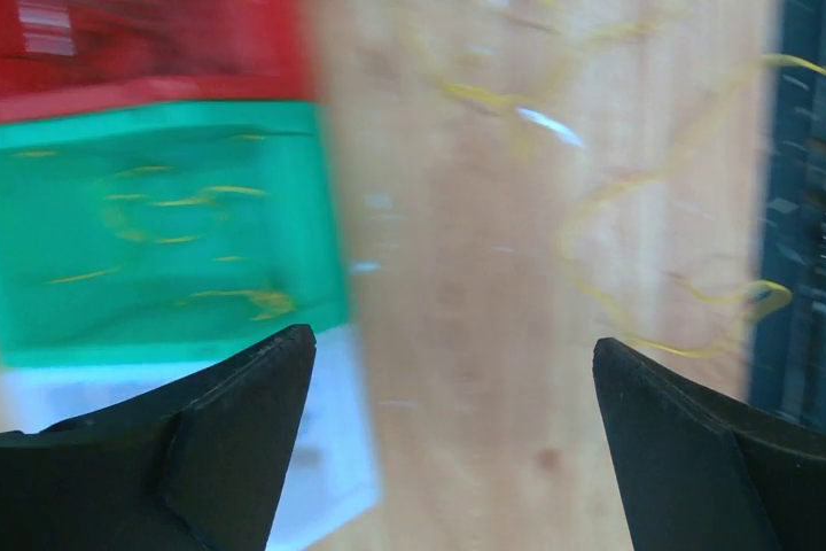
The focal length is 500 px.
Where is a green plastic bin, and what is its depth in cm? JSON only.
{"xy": [149, 224], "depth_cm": 31.3}
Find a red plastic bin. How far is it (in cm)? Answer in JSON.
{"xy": [61, 57], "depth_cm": 28.3}
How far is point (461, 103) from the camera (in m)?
0.274
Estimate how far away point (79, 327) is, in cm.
27.9
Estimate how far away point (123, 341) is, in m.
0.253
